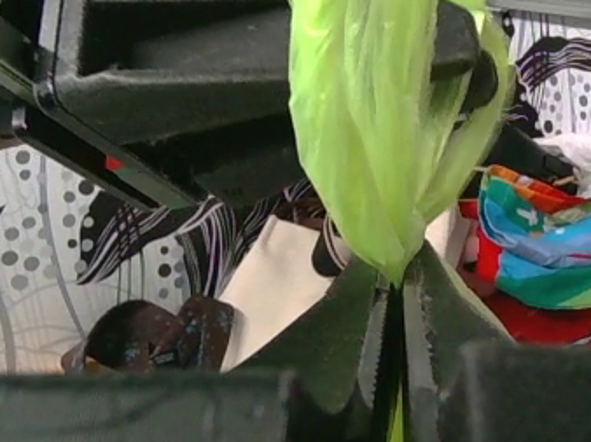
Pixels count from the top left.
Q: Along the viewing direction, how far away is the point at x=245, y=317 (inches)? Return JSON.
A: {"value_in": 29.0}
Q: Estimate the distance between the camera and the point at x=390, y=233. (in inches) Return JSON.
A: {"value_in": 4.5}
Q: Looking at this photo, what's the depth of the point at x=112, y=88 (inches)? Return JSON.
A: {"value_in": 5.6}
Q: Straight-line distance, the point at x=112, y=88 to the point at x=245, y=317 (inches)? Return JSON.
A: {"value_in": 24.0}
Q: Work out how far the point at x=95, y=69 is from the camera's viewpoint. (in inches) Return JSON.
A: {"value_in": 5.7}
